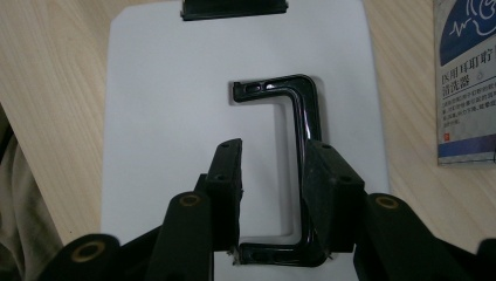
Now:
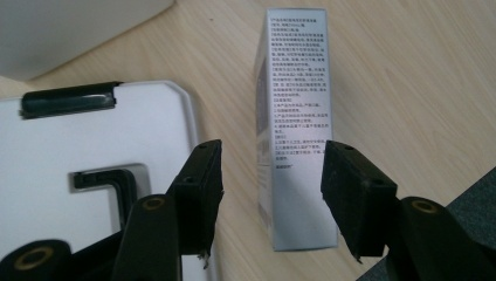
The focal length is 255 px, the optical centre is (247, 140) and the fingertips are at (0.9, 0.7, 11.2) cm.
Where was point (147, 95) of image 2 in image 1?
[324, 0]
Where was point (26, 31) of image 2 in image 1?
out of view
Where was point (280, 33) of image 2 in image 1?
out of view
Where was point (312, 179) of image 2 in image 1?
out of view
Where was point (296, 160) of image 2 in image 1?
out of view
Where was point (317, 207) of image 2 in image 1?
out of view
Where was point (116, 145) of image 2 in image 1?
[286, 53]
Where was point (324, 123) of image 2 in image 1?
out of view
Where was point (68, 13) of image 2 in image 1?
out of view
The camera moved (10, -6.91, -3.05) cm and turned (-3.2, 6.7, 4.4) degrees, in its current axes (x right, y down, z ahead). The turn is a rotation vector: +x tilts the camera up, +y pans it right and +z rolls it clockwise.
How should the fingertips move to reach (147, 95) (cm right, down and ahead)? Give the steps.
In image 1: (324, 0)
Lens distortion: small
Corrected for the turn = (324, 0) rotated by (3.2, -6.7, -4.4) degrees = (283, -20)
Parallax in x = 283 - 147 = 136 px
Pixels from centre = 283 - 247 = 36 px
Depth = (focal length · move right - pixels from centre · move ahead) / parallax = (255 · 10 - 36 · (-3.05)) / 136 = (2550 - (-109.8)) / 136 = 2659.8 / 136 = 19.6 cm
Right of the camera = (x - centre x) · depth / focal length = (147 - 247) · 19.6 / 255 = -7.7 cm
Down from the camera = (y - centre y) · depth / focal length = (95 - 140) · 19.6 / 255 = -3.5 cm
From the fingertips = (right, down, depth) - fingertips = (-7.7, -3.5, 19.6) - (0.9, 0.7, 11.2) = (-8.6, -4.2, 8.4) cm
Between the fingers? no
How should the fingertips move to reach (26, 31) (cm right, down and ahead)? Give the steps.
In image 1: out of view, so can't triangulate
Depth by eye ≈ 16.4 cm
Right of the camera ≈ -14.4 cm
Down from the camera ≈ -7.1 cm
From the fingertips = (right, down, depth) - fingertips = (-14.4, -7.1, 16.4) - (0.9, 0.7, 11.2) = (-15.3, -7.8, 5.2) cm
Between the fingers? no
